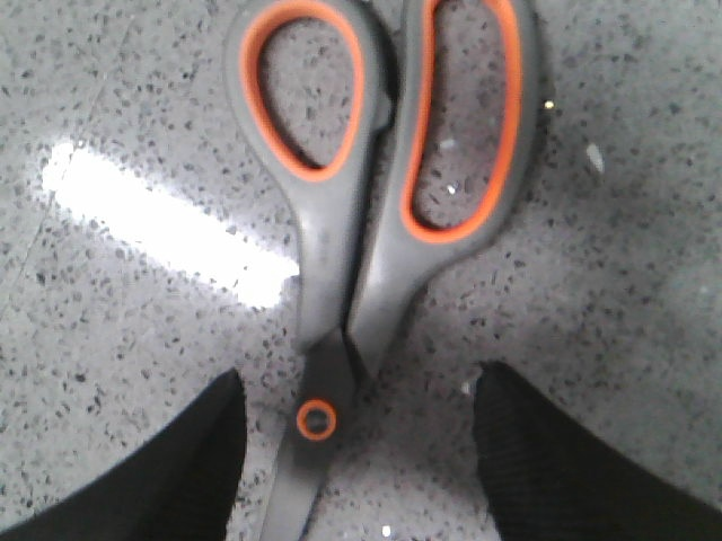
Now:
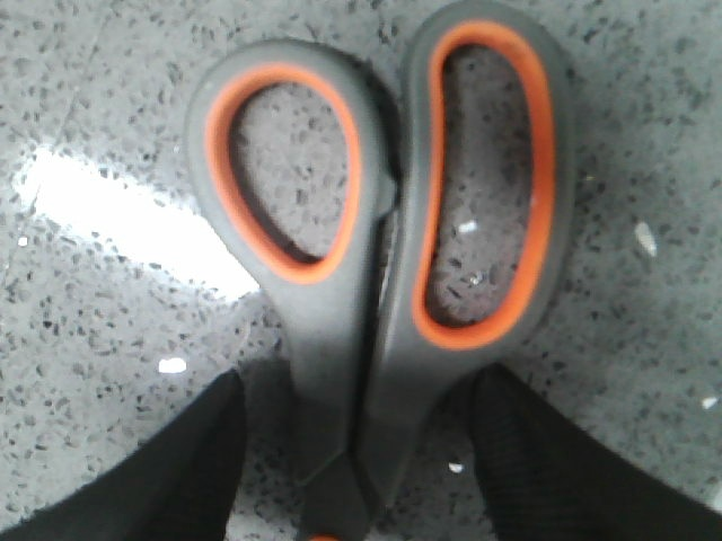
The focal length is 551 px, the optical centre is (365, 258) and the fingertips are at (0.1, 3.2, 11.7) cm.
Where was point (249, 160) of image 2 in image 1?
[270, 81]
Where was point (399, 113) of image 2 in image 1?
[396, 45]
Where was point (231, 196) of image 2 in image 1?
[257, 107]
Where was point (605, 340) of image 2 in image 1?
[559, 244]
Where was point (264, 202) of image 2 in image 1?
[280, 116]
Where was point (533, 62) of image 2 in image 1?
[502, 2]
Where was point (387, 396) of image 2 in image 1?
[376, 280]
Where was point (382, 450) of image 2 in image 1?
[370, 326]
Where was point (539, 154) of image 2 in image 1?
[507, 80]
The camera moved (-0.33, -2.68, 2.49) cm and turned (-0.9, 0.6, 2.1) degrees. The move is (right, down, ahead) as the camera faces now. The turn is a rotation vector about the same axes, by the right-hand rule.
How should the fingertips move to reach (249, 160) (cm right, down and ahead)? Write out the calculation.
Same point in image 1: (270, 81)
Lens distortion: small
Corrected for the turn = (270, 81) rotated by (0.9, -0.6, -2.1) degrees = (257, 75)
Parallax in y = 75 − 160 = -85 px
Pixels from centre = 75 − 258 = -183 px
Depth = (focal length × move down − pixels from centre × move ahead) ÷ parallax = (551 × (-2.68) − (-183) × 2.49) ÷ (-85) = (-1476.68 − (-455.67)) ÷ (-85) = -1021.01 ÷ (-85) = 12.0 cm
Right of the camera = (x − centre x) × depth ÷ focal length = (249 − 365) × 12.0 ÷ 551 = -2.5 cm
Down from the camera = (y − centre y) × depth ÷ focal length = (160 − 258) × 12.0 ÷ 551 = -2.1 cm
From the fingertips = (right, down, depth) − fingertips = (-2.5, -2.1, 12.0) − (0.1, 3.2, 11.7) = (-2.6, -5.3, 0.3) cm
Between the fingers? no
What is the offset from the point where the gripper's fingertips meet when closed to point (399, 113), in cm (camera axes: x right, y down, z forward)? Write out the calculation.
Same point in image 1: (396, 45)
Lens distortion: small
Corrected for the turn = (396, 45) rotated by (0.9, -0.6, -2.1) degrees = (382, 34)
Parallax in y = 34 − 113 = -79 px
Pixels from centre = 34 − 258 = -224 px
Depth = (focal length × move down − pixels from centre × move ahead) ÷ parallax = (551 × (-2.68) − (-224) × 2.49) ÷ (-79) = (-1476.68 − (-557.76)) ÷ (-79) = -918.92 ÷ (-79) = 11.6 cm
Right of the camera = (x − centre x) × depth ÷ focal length = (399 − 365) × 11.6 ÷ 551 = 0.7 cm
Down from the camera = (y − centre y) × depth ÷ focal length = (113 − 258) × 11.6 ÷ 551 = -3.1 cm
From the fingertips = (right, down, depth) − fingertips = (0.7, -3.1, 11.6) − (0.1, 3.2, 11.7) = (0.6, -6.3, -0.1) cm
Between the fingers? no
